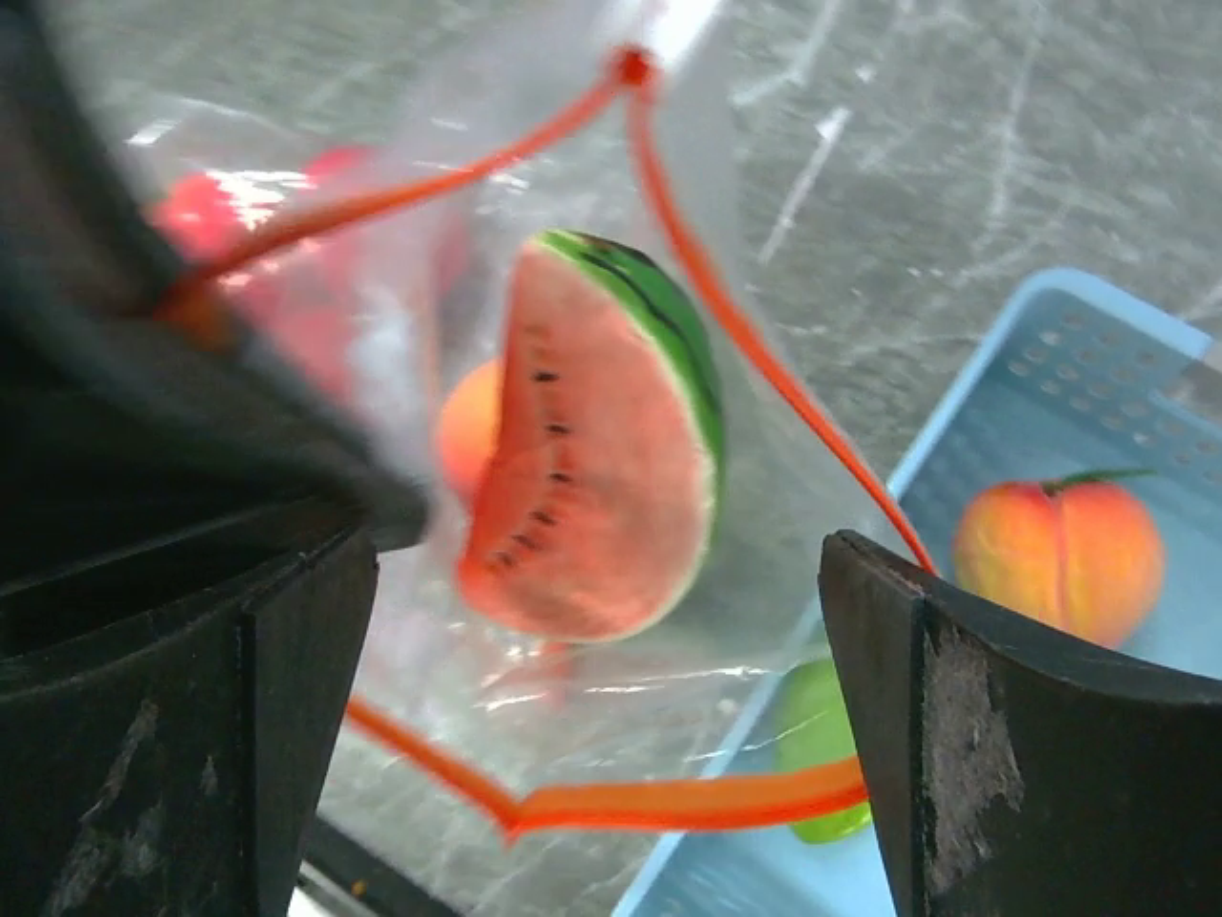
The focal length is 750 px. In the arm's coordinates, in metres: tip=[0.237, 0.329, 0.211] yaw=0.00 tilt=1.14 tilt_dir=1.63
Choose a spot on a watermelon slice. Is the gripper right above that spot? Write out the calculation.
Watermelon slice: pixel (600, 486)
Where the gripper would land: (639, 565)
Gap right in the picture ≈ -0.009 m
Gap up in the picture ≈ 0.020 m
Picture right, in the arm's axes = (cos(yaw), sin(yaw)) = (cos(0.00), sin(0.00)) = (1.000, 0.000)
Picture up, in the arm's axes = (-sin(yaw), cos(yaw)) = (0.000, 1.000)
Move = gap right × picture right + gap up × picture up = -0.009 × (1.000, 0.000) + 0.020 × (0.000, 1.000) = (-0.009, 0.020) m
New position = tip + move = (0.237, 0.329) + (-0.009, 0.020) = (0.228, 0.349) m
Distance to move = √((-0.009)² + 0.020²) = 0.022 m
Lined up (within 0.02 m)? 0.022 ≥ 0.02, so no
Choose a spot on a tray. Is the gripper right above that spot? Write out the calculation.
Tray: pixel (1083, 381)
Where the gripper would land: (639, 565)
Gap right in the picture ≈ 0.172 m
Gap up in the picture ≈ 0.084 m
Picture right, in the arm's axes = (cos(yaw), sin(yaw)) = (cos(0.00), sin(0.00)) = (1.000, 0.000)
Picture up, in the arm's axes = (-sin(yaw), cos(yaw)) = (0.000, 1.000)
Move = gap right × picture right + gap up × picture up = 0.172 × (1.000, 0.000) + 0.084 × (0.000, 1.000) = (0.172, 0.084) m
New position = tip + move = (0.237, 0.329) + (0.172, 0.084) = (0.409, 0.413) m
Distance to move = √(0.172² + 0.084²) = 0.191 m
Lined up (within 0.02 m)? 0.191 ≥ 0.02, so no
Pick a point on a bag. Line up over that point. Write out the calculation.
Bag: pixel (489, 256)
Where the gripper would land: (639, 565)
Gap right in the picture ≈ -0.094 m
Gap up in the picture ≈ 0.176 m
Picture right, in the arm's axes = (cos(yaw), sin(yaw)) = (cos(0.00), sin(0.00)) = (1.000, 0.000)
Picture up, in the arm's axes = (-sin(yaw), cos(yaw)) = (0.000, 1.000)
Move = gap right × picture right + gap up × picture up = -0.094 × (1.000, 0.000) + 0.176 × (0.000, 1.000) = (-0.094, 0.176) m
New position = tip + move = (0.237, 0.329) + (-0.094, 0.176) = (0.143, 0.505) m
Distance to move = √((-0.094)² + 0.176²) = 0.200 m
Lined up before the move (within 0.02 m)? 0.200 ≥ 0.02, so no
